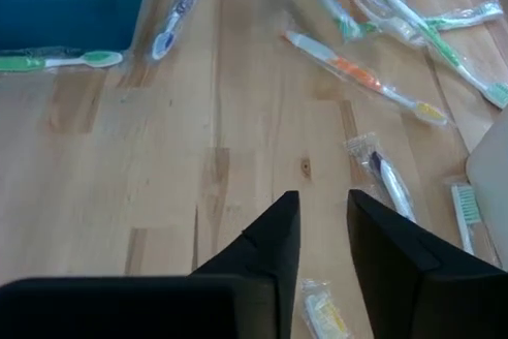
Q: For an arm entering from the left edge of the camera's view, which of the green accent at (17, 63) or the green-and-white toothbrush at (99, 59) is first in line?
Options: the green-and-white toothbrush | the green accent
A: the green accent
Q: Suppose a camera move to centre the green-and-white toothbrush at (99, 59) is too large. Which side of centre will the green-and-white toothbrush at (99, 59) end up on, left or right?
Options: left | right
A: right
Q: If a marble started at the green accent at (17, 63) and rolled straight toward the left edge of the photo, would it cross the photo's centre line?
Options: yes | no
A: no
